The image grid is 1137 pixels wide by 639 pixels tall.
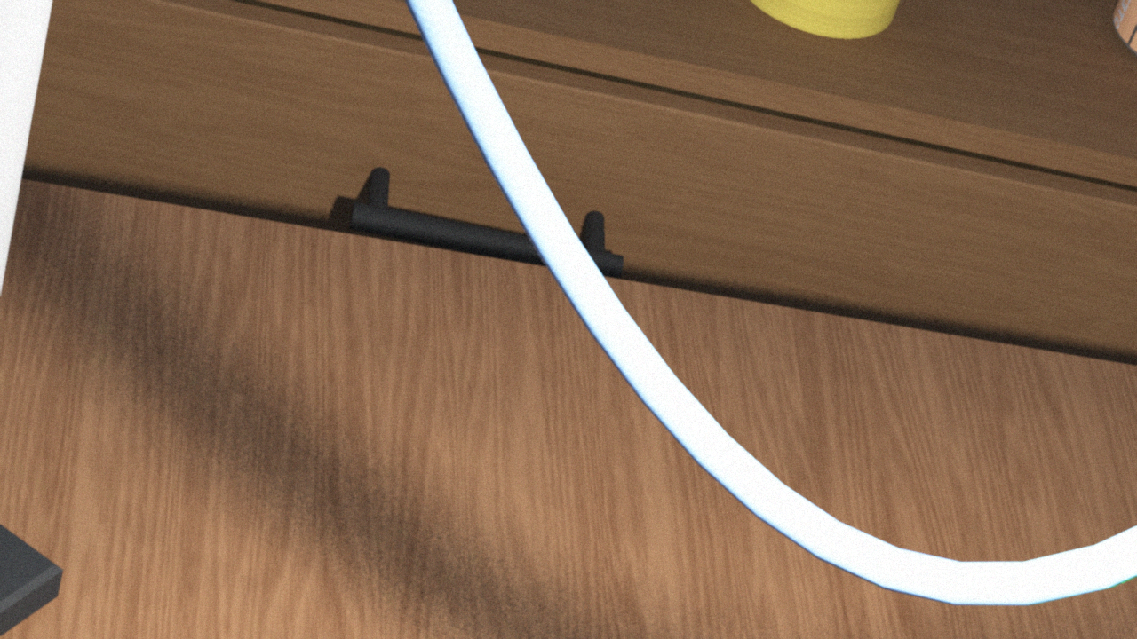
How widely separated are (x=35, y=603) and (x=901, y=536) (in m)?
0.294

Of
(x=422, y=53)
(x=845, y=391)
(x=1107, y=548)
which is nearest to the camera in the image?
(x=1107, y=548)

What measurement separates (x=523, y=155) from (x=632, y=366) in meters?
0.052

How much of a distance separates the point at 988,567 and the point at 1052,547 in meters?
0.384

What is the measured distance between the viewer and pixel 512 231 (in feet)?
3.873

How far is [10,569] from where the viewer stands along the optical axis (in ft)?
2.733

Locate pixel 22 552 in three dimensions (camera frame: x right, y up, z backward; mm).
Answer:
(-157, -67, -839)

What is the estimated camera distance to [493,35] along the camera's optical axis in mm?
1136

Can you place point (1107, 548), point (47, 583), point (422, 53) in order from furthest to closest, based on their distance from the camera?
point (422, 53) > point (47, 583) > point (1107, 548)

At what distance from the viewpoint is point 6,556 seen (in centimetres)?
83.7

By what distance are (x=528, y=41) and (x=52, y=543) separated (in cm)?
35.1

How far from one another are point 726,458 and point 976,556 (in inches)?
13.98

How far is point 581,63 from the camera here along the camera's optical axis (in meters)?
1.144

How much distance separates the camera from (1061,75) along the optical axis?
121.0 cm

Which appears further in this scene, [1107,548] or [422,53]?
[422,53]

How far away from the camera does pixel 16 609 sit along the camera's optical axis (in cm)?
82.9

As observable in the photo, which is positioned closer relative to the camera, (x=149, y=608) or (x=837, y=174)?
(x=149, y=608)

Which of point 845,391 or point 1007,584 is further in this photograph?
point 845,391

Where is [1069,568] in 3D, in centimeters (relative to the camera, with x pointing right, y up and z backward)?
(10.2, -5.1, -59.3)

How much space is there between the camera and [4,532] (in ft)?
2.768

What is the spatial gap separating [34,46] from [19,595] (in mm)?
189

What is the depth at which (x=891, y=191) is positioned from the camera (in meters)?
1.169

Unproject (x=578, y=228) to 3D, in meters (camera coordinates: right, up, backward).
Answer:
(0.004, 0.037, -1.180)
